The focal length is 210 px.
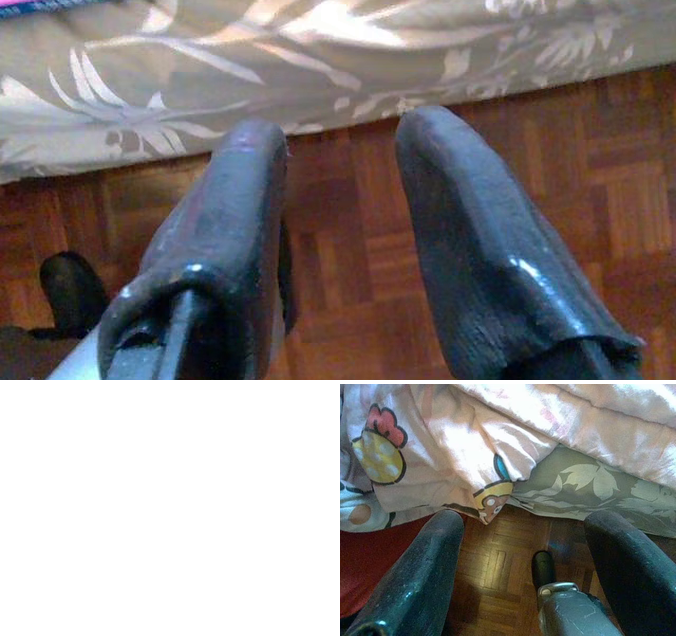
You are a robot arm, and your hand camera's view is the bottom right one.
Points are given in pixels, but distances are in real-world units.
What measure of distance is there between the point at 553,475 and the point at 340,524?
29.5 cm

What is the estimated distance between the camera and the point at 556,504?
1.182 ft

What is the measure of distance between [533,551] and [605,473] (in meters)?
0.451

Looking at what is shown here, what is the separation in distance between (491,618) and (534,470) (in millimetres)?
573

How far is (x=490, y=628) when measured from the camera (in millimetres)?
669

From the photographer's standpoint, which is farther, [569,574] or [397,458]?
[569,574]

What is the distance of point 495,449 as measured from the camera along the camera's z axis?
0.226 metres

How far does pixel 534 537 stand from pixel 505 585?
0.592 feet

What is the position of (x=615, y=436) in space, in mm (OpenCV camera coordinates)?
(118, -80, 227)

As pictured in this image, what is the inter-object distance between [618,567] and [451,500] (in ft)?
0.824

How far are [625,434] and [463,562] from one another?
0.603 m

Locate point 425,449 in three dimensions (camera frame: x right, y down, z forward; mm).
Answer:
(-93, -68, 236)

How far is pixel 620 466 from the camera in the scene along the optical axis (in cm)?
24.2

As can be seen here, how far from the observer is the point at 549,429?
0.741 ft

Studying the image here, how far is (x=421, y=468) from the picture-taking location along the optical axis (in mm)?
252

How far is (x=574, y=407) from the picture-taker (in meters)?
0.221

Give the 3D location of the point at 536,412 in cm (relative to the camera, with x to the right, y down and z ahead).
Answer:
(3.0, -10.2, 22.0)

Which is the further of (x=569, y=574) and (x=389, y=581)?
(x=569, y=574)

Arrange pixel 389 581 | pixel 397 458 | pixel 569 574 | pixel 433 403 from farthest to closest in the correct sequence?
pixel 569 574 > pixel 397 458 > pixel 433 403 > pixel 389 581

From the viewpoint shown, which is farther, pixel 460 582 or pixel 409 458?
pixel 460 582

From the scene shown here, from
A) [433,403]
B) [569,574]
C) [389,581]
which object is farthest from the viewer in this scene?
[569,574]

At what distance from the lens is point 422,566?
0.199 ft

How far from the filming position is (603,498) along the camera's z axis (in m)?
0.290
